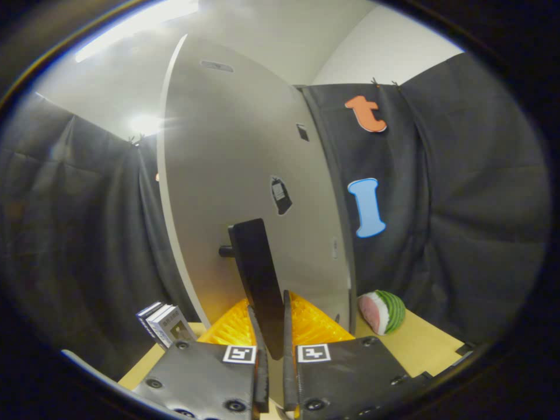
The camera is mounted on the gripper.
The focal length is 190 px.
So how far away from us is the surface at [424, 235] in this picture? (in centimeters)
That's 75.1 cm.
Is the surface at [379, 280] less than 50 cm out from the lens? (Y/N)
N
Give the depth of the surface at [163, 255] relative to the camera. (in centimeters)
Roughly 80.1 cm from the viewpoint.
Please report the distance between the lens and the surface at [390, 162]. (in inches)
That's 29.7 in.
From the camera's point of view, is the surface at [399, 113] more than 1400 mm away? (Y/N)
N
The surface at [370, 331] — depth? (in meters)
The camera is 0.514 m from the surface at [370, 331].
